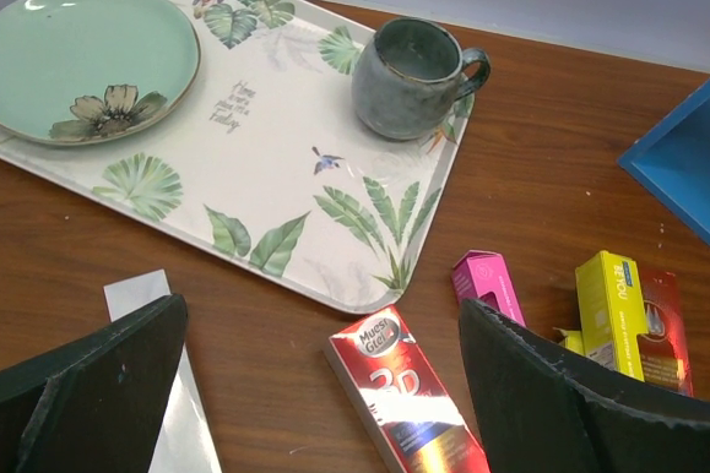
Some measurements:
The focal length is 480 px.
(1) What's the depth to the grey mug @ (408,81)?
(1) 79.3 cm (2) 160.6 cm (3) 39.1 cm (4) 325.3 cm
Solution: (3)
(2) What's the depth to the red carton @ (435,461)?
(1) 31.3 cm (2) 22.0 cm
Solution: (1)
(3) What's the depth to the pink carton @ (480,277)?
(1) 10.8 cm (2) 20.4 cm (3) 38.4 cm (4) 72.3 cm
Solution: (3)
(4) What's the depth to the green plate @ (87,63)?
(1) 44.1 cm (2) 11.5 cm (3) 86.4 cm (4) 22.6 cm
Solution: (1)
(5) State whether the grey mug @ (408,81) appears left or right of the gripper.
(1) right (2) left
Solution: (1)
